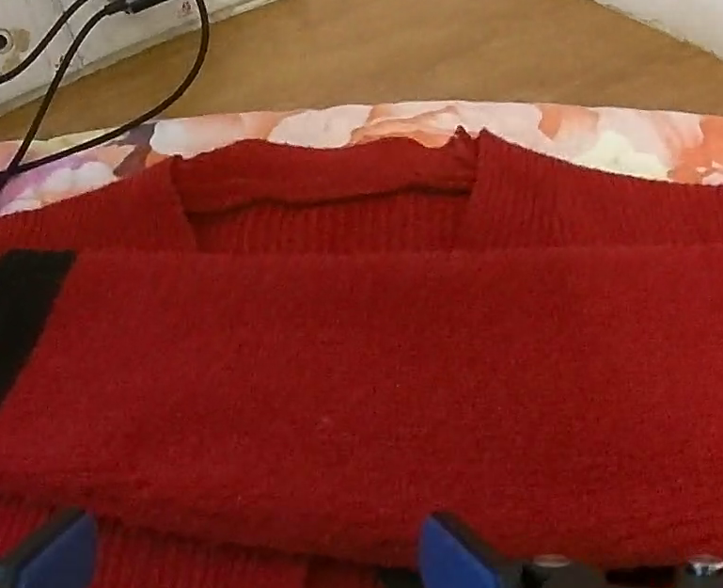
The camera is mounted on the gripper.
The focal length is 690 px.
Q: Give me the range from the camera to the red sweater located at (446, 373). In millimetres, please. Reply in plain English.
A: I'd estimate 220 mm.
